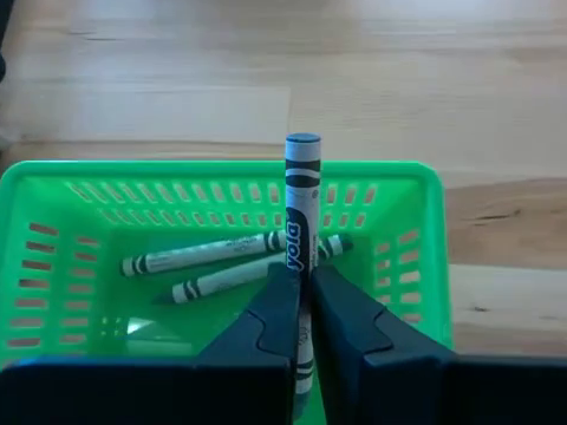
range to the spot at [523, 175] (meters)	0.18
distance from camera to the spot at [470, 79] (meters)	0.20
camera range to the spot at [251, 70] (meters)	0.21
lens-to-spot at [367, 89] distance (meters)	0.20
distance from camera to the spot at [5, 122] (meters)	0.21
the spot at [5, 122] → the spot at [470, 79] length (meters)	0.25
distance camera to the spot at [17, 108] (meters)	0.21
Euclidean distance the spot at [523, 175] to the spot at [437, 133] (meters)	0.04
